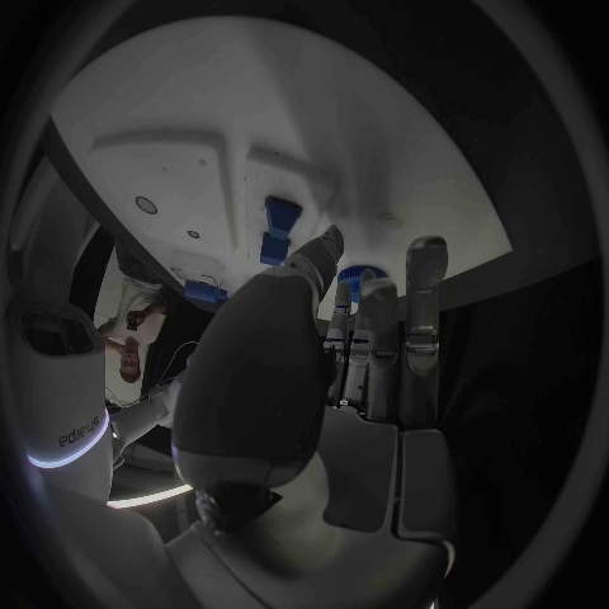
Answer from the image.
**Question:** How far does the point at (220, 154) lie from the point of view of this shot (m)?
**Answer:** 0.075

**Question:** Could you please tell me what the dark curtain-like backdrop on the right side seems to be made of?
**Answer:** It seems to be made of dark fabric.

**Question:** The spot at pixel (253, 141) is how far from the camera (m)?
**Answer:** 0.076

**Question:** For the point at (386, 178) and the point at (393, 130), how much farther from the camera is the first (m)?
**Answer:** 0.026

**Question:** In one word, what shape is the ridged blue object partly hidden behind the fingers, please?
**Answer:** Round

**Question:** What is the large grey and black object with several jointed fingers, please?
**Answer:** A robotic hand

